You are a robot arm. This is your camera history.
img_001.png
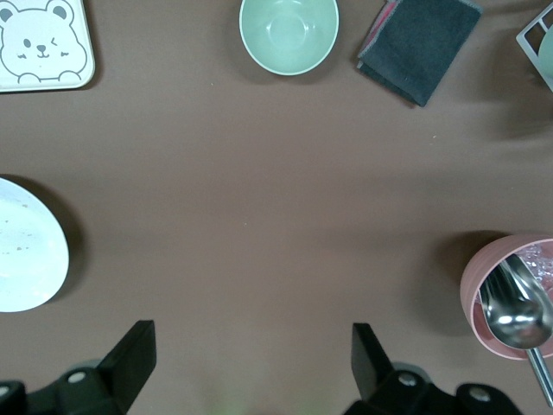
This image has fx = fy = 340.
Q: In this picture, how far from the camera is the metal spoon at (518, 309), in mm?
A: 506 mm.
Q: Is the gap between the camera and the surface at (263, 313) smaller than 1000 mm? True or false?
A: True.
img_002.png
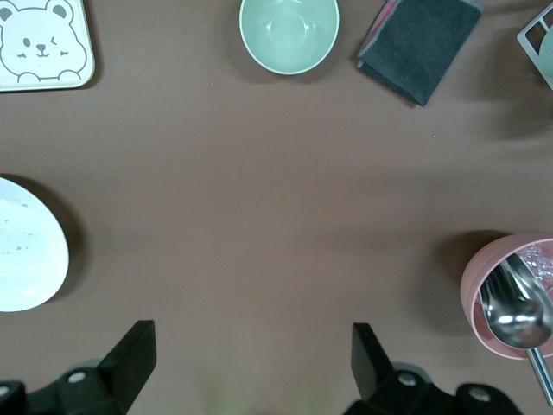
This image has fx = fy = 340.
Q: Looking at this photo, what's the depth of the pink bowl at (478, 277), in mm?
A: 482 mm.
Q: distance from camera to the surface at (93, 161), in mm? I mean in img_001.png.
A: 500 mm.
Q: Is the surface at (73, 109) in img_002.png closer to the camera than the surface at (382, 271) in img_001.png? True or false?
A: True.
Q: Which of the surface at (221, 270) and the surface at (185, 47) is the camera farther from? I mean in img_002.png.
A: The surface at (221, 270).
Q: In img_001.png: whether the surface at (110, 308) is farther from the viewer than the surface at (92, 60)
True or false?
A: True.
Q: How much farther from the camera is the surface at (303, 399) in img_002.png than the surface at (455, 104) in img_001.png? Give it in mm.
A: 156 mm.
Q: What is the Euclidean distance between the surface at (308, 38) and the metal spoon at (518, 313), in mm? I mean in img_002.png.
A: 511 mm.
